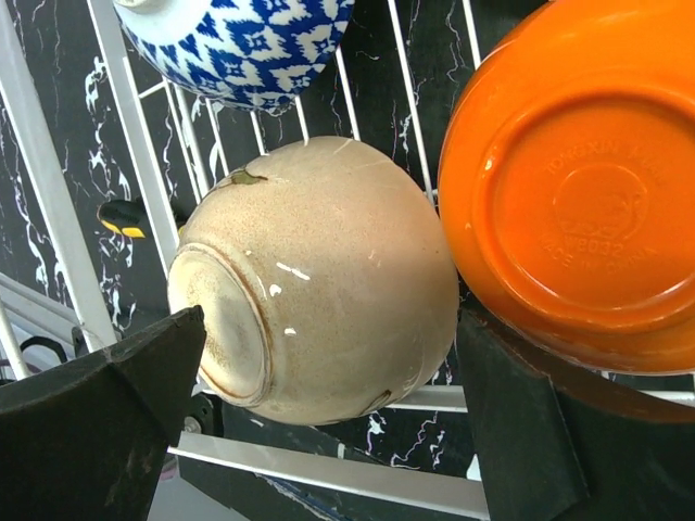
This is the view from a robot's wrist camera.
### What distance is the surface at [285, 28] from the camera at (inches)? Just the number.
6.6

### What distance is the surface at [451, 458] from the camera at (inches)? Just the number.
10.4

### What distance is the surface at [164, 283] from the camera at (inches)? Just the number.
14.4

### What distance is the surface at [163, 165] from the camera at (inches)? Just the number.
13.0

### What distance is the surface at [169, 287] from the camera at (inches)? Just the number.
6.9

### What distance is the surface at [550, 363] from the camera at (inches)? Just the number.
3.7

